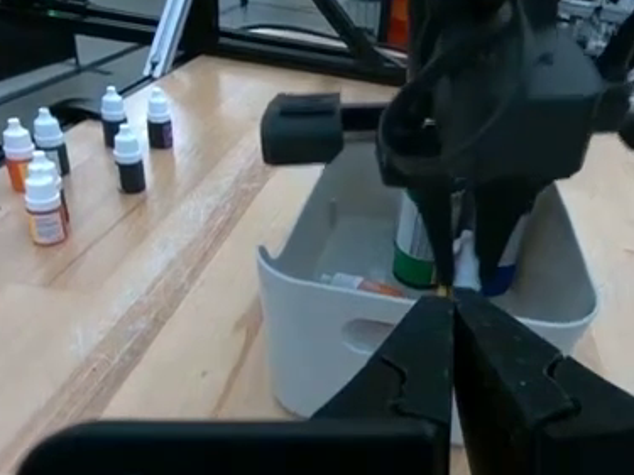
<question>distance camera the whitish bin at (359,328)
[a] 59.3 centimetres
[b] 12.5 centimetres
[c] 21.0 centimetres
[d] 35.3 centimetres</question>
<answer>c</answer>
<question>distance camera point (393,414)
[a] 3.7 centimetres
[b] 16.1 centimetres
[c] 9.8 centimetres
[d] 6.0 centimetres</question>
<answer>d</answer>
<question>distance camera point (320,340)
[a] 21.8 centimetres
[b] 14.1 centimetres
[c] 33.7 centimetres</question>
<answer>a</answer>
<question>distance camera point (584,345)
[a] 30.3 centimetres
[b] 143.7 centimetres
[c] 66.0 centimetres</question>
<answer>a</answer>
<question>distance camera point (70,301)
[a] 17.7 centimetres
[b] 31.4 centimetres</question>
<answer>b</answer>
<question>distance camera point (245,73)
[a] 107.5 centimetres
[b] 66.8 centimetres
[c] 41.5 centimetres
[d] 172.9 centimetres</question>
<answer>b</answer>
